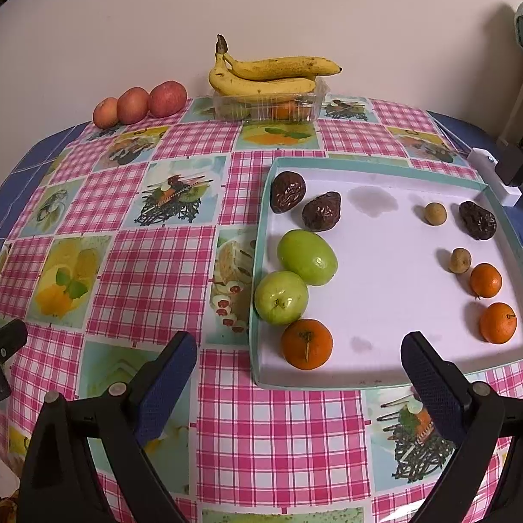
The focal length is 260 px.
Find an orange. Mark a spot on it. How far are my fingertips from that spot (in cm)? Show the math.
Where the fingertips would meet: at (299, 333), depth ~ 12.9 cm
Orange: at (306, 338), depth ~ 16.0 cm
Forward = object depth - fingertip depth = 16.0 - 12.9 = 3.1 cm
Right of the fingertips ~ 0.5 cm
Down from the fingertips ~ 1.2 cm
Total distance = sqrt(forward**2 + right**2 + down**2) = sqrt(3.1**2 + 0.5**2 + 1.2**2) = 3.4 cm
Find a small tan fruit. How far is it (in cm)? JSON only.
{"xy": [460, 259], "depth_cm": 21.1}
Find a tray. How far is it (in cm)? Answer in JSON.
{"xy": [392, 286], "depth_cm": 21.5}
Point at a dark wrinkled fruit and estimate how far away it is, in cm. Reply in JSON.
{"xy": [480, 221], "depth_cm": 23.4}
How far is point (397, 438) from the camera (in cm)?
14.8
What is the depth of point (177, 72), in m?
0.393
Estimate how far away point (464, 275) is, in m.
0.224
